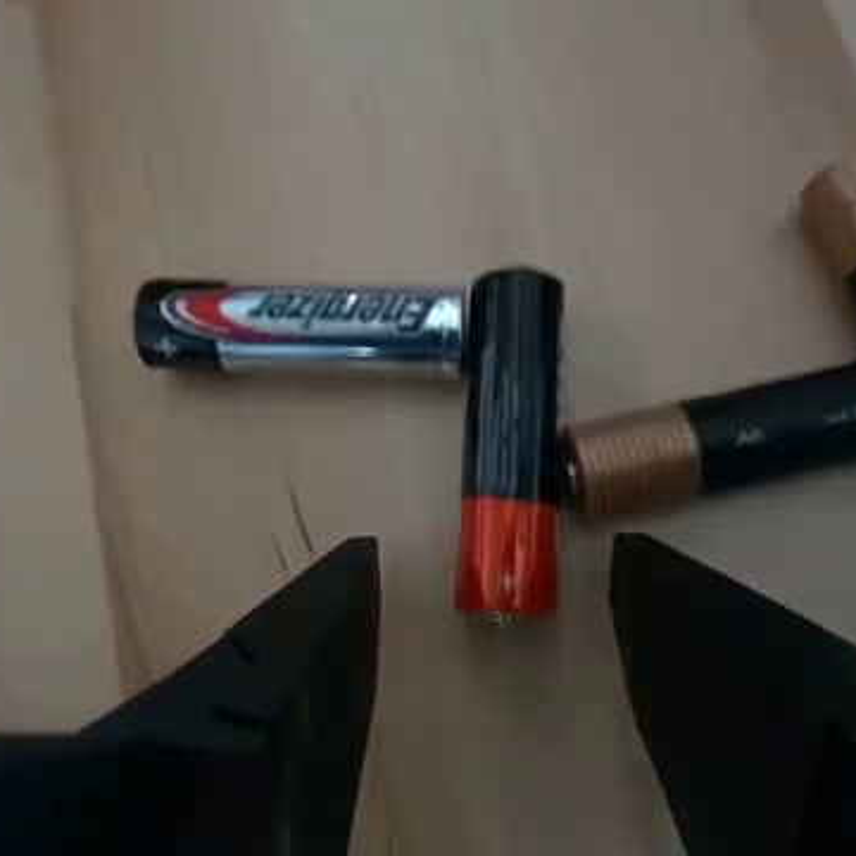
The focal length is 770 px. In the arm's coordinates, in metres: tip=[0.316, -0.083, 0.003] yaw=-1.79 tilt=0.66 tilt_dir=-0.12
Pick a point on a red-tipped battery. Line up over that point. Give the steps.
Red-tipped battery: pixel (510, 445)
Spot straight below the gripper: (499, 569)
Gap right in the image ≈ 0.002 m
Gap up in the image ≈ 0.016 m
Image right, in the arm's axes = (cos(yaw), sin(yaw)) = (cos(-1.79), sin(-1.79)) = (-0.217, -0.976)
Image up, in the arm's axes = (-sin(yaw), cos(yaw)) = (0.976, -0.217)
Move = gap right × image right + gap up × image up = 0.002 × (-0.217, -0.976) + 0.016 × (0.976, -0.217) = (0.015, -0.005) m
Target = tip + move = (0.316, -0.083) + (0.015, -0.005) = (0.331, -0.088) m
Distance to move = √(0.015² + (-0.005)²) = 0.016 m
Lined up before moving (within 0.02 m)? 0.016 < 0.02, so yes
